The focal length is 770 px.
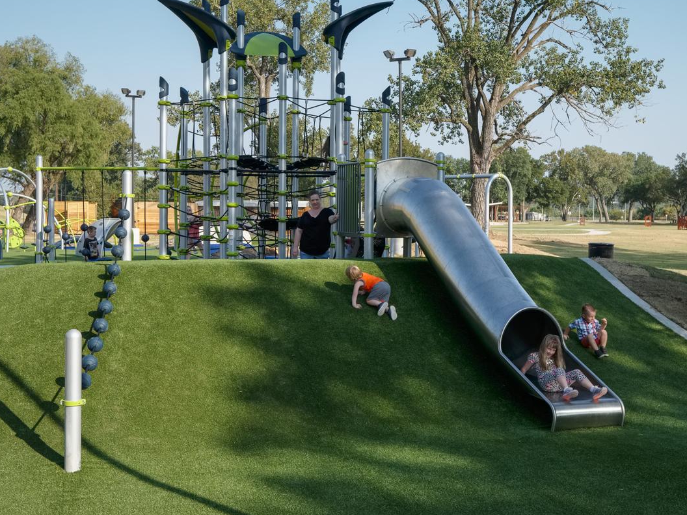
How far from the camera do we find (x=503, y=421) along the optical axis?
28.8ft

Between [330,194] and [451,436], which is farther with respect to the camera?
[330,194]

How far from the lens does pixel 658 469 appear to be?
7.05 meters

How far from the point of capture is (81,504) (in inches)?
246

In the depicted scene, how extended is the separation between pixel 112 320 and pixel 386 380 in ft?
11.1

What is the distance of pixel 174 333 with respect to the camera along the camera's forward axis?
9.49 meters

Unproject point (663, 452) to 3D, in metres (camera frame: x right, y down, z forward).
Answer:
(3.21, 1.95, 7.58)

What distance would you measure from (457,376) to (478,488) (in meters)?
3.06

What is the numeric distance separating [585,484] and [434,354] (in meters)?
3.48

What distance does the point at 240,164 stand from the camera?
1424cm

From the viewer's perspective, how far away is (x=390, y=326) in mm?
10378

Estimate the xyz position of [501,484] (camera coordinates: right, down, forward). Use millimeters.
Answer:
(1385, 1988, 6725)

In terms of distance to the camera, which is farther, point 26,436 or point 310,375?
point 310,375

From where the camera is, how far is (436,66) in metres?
30.2

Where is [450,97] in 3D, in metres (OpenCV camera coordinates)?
(4.53, -6.78, 31.98)

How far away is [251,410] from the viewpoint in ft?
27.8

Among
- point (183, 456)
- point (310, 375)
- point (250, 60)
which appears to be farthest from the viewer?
point (250, 60)

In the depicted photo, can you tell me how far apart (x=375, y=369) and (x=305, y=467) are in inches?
98.0

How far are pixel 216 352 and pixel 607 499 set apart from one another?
484 centimetres

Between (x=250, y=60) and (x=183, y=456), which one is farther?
(x=250, y=60)

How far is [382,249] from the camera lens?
14550 millimetres

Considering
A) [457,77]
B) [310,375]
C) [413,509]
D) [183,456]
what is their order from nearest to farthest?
[413,509] → [183,456] → [310,375] → [457,77]

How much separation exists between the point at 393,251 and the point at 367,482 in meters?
8.55
